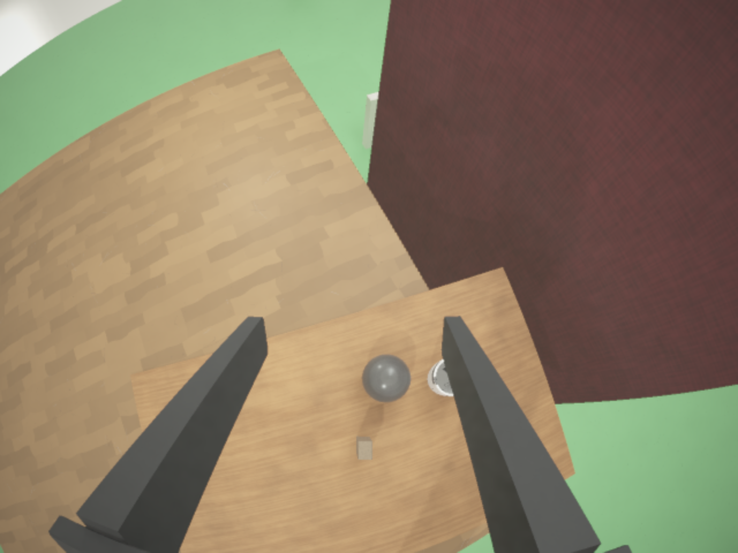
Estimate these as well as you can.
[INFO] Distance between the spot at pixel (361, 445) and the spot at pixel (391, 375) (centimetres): 9.8
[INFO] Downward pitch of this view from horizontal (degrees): 70
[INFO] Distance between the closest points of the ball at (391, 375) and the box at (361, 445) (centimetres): 5.2
